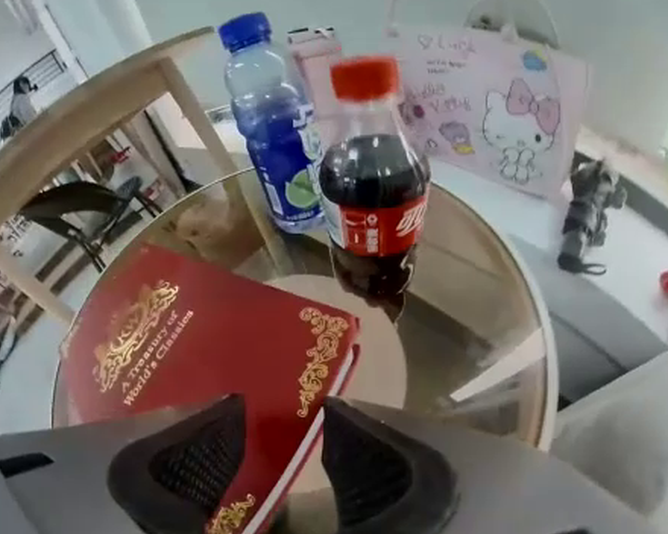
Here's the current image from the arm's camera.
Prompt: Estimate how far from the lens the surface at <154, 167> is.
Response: 120.1 cm

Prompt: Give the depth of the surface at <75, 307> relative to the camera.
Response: 88.1 cm

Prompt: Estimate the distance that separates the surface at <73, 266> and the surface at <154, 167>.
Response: 101.3 cm

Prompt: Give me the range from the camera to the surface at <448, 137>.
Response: 37.2 cm

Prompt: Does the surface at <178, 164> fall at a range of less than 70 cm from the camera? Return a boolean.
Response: false

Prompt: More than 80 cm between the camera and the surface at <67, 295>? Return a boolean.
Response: true

